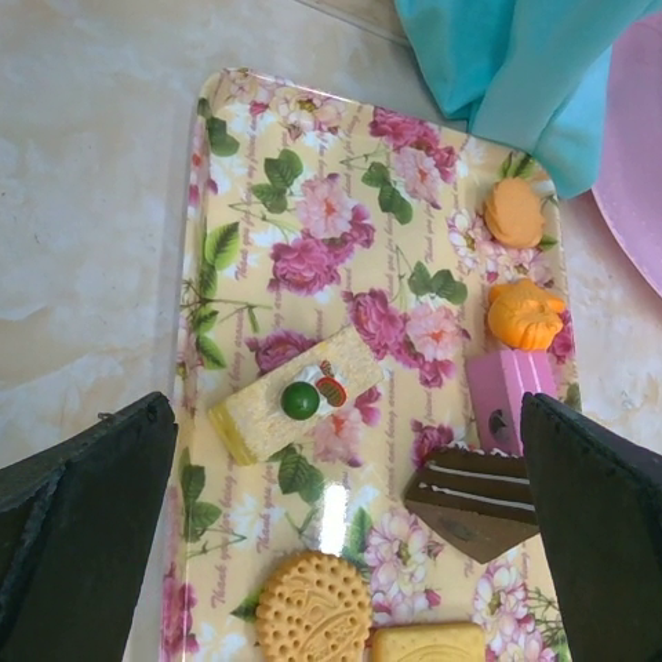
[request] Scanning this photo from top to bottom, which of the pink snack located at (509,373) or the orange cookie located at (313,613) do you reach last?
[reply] the orange cookie
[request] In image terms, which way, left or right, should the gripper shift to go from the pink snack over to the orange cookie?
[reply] left
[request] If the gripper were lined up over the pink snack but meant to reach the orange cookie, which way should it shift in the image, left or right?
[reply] left
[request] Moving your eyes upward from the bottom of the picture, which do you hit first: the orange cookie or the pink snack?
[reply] the orange cookie
